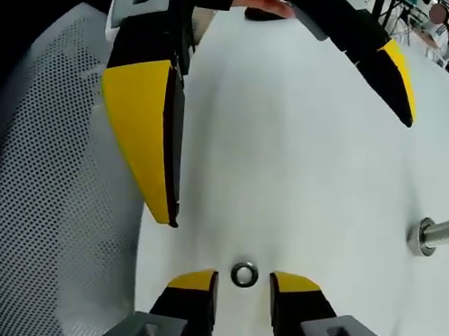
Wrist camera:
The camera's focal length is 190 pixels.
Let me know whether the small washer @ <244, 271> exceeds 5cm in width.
no
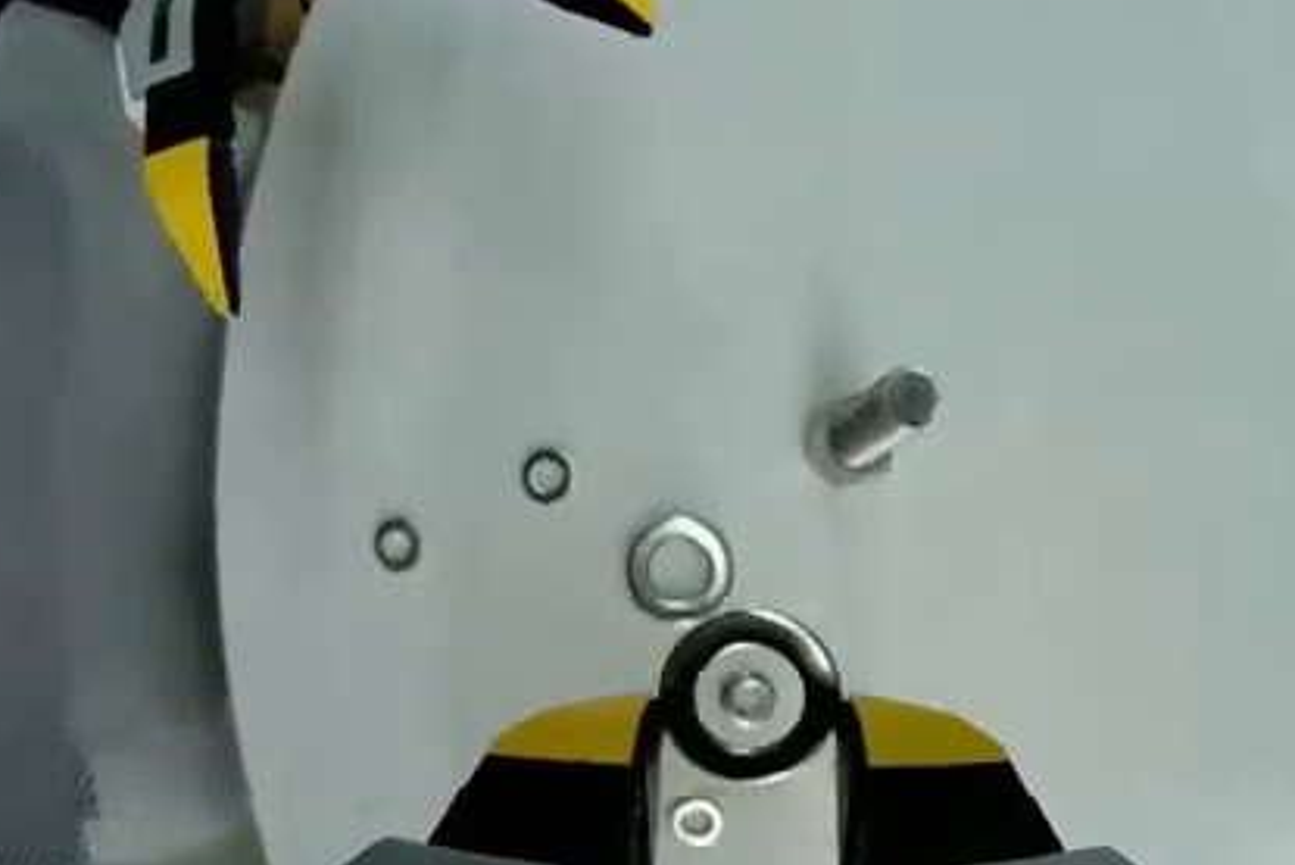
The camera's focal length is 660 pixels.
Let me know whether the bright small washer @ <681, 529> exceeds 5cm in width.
no
